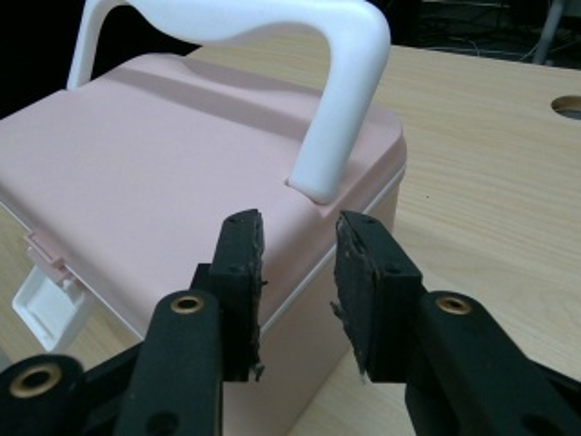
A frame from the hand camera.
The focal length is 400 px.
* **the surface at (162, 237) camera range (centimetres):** 16
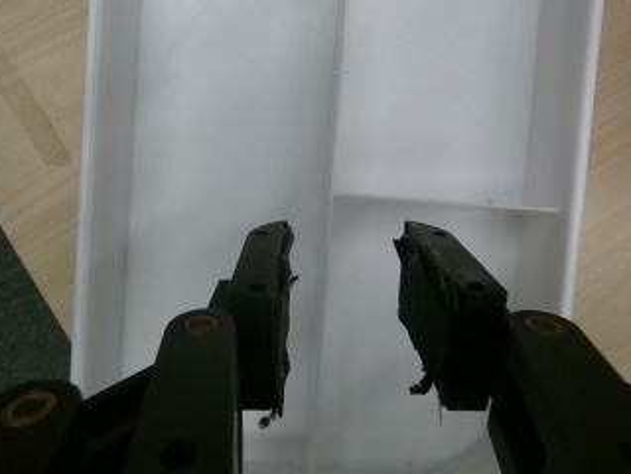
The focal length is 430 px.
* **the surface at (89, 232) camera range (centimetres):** 14
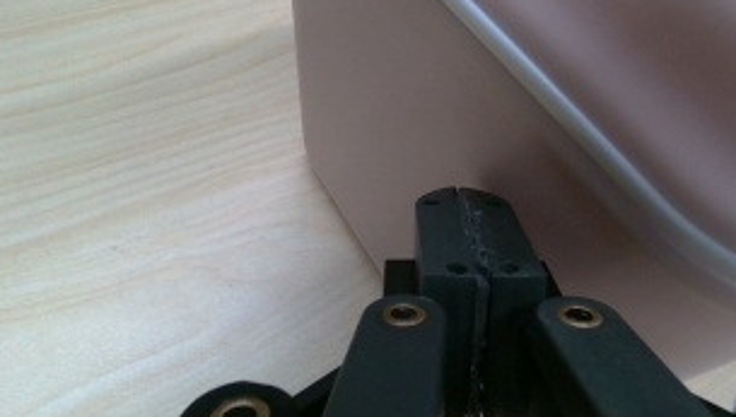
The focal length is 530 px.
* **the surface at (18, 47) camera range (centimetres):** 25
